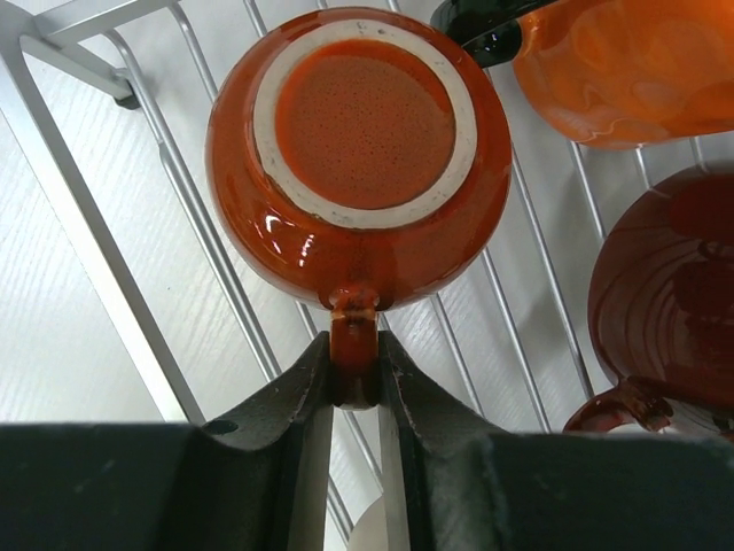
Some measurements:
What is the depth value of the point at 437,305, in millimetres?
Approximately 216 mm.
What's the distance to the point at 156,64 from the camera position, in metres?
Approximately 0.200 m.
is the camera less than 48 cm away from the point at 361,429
Yep.
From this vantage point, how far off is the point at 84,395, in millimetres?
Approximately 230 mm.
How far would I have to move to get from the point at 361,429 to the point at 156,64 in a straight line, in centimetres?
Approximately 20.0 cm.
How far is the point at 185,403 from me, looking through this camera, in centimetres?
Approximately 12.9 cm.
